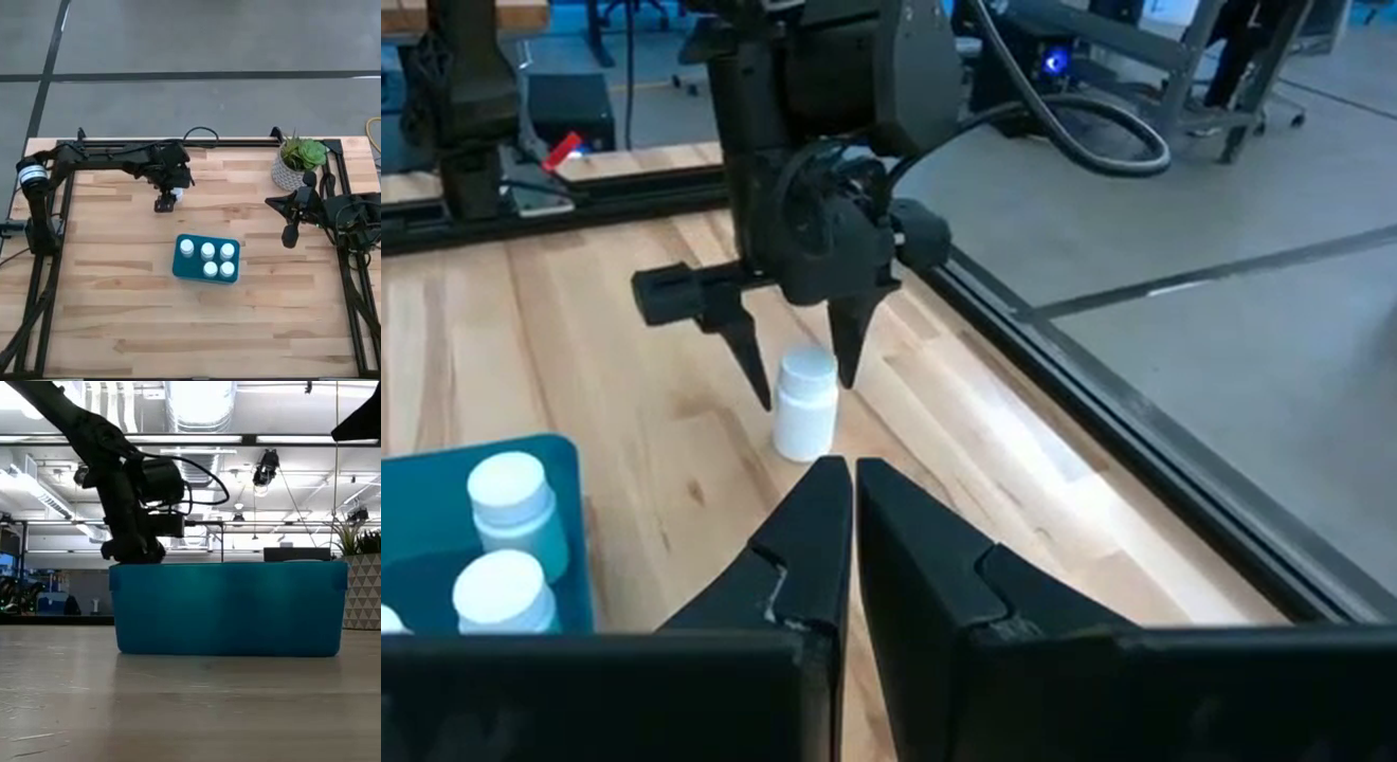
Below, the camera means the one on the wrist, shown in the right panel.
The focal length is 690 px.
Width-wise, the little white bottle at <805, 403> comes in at 3.8 centimetres.
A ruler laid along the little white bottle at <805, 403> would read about 7.9 centimetres.
